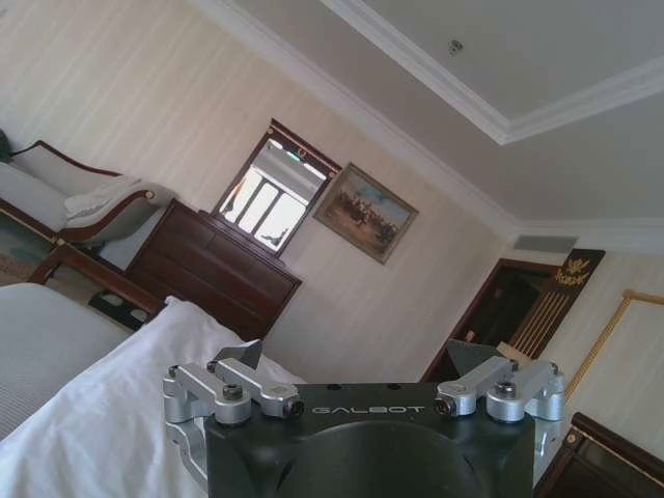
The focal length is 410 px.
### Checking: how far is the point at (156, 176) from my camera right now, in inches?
Approx. 135 inches.

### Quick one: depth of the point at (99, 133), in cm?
Approx. 333 centimetres.

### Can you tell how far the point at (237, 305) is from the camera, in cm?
Approx. 318 centimetres.

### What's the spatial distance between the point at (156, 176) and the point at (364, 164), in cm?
Approx. 181 centimetres.

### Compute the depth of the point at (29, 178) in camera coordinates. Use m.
Approx. 2.82 metres.

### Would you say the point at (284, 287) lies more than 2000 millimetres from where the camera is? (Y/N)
Y.

